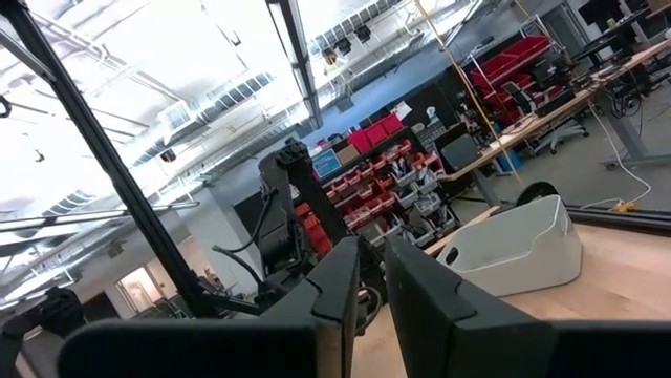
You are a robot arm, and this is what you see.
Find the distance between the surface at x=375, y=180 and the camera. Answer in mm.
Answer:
about 2407 millimetres
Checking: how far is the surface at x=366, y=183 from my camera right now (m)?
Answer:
about 2.425 metres
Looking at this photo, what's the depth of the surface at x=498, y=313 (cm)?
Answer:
about 5.9 centimetres
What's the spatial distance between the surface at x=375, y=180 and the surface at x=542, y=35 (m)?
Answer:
about 4.060 metres
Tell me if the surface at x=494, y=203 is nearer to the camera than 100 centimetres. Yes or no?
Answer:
no
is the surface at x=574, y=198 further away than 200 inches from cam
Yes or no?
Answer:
no
